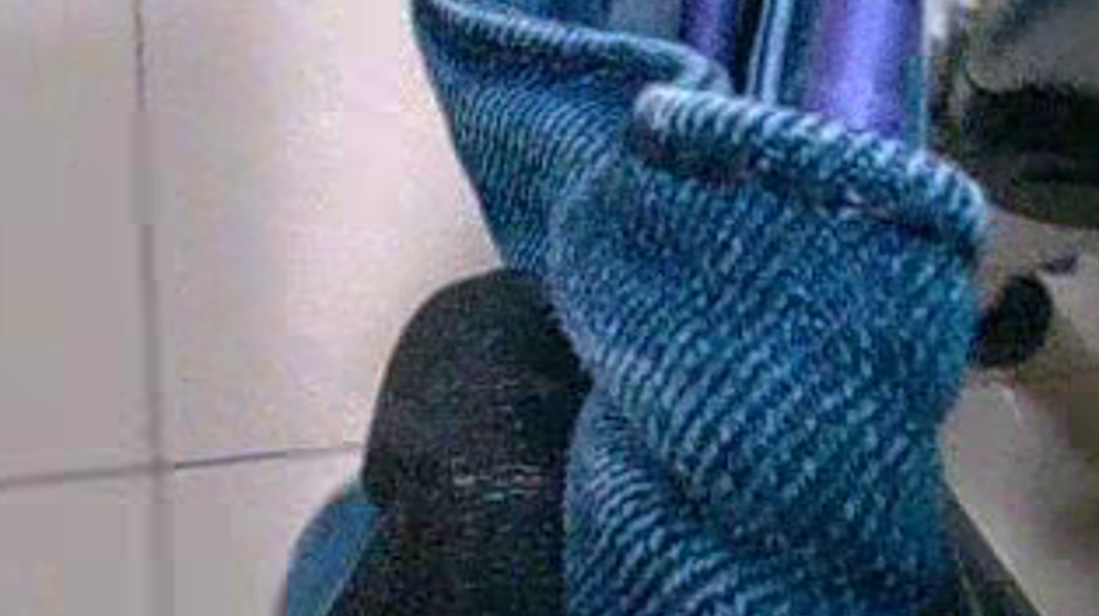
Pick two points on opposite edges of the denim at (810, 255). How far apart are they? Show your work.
Actual size ≈ 2.0 cm
Endpoints: (554, 304), (980, 224)
Size in the image = √((980 - 554)² + (304 - 224)²) = 433 px
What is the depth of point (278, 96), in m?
0.865
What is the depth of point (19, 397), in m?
0.821
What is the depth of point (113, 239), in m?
0.843
